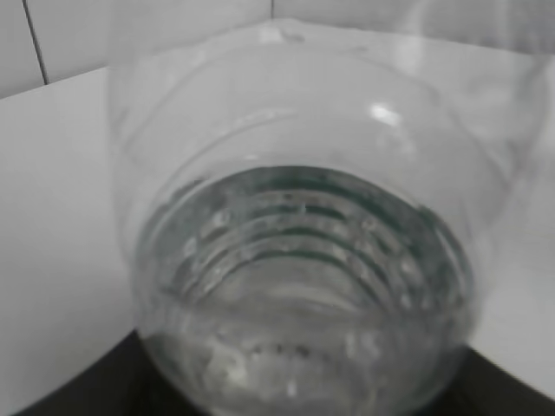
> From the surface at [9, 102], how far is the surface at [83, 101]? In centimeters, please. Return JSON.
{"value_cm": 5.5}
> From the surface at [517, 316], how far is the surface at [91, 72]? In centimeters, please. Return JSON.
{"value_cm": 39.0}
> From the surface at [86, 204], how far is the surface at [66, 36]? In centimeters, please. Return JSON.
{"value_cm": 23.8}
